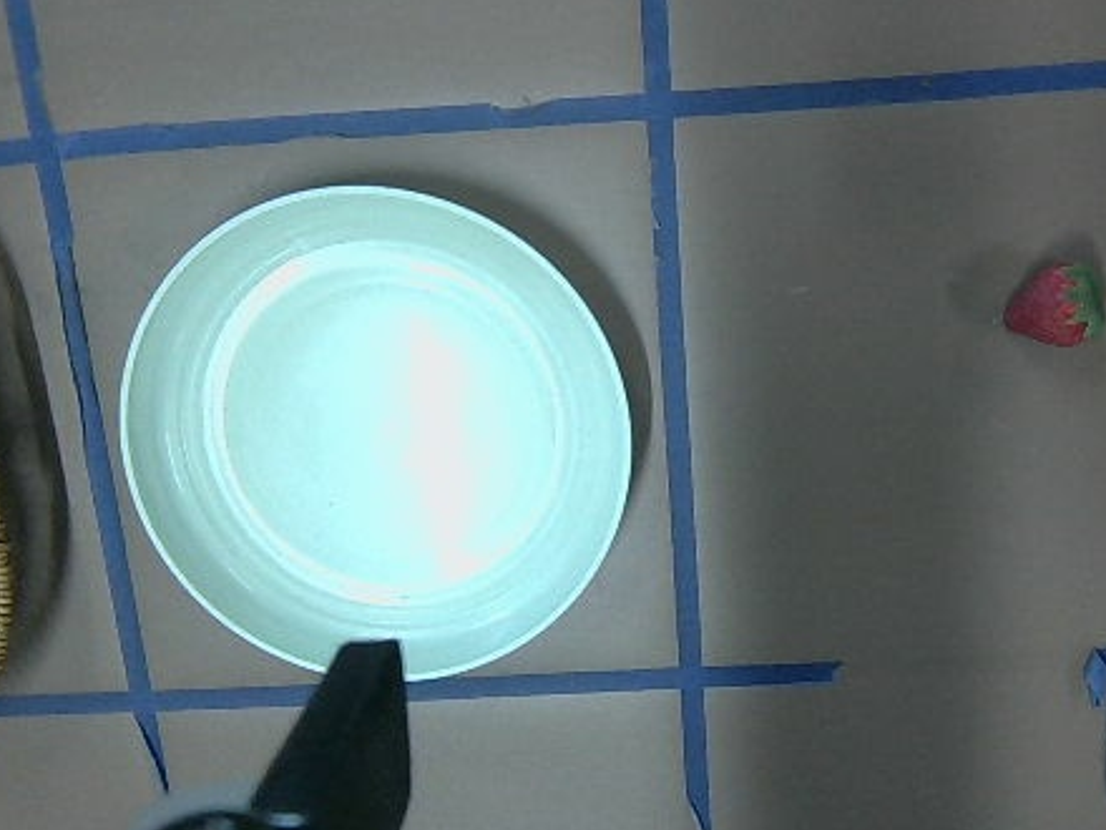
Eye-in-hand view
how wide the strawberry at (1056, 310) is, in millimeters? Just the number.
32

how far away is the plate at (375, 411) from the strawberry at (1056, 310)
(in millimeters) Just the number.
262

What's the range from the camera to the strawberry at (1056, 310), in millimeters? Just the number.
427

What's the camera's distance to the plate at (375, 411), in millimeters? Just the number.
466

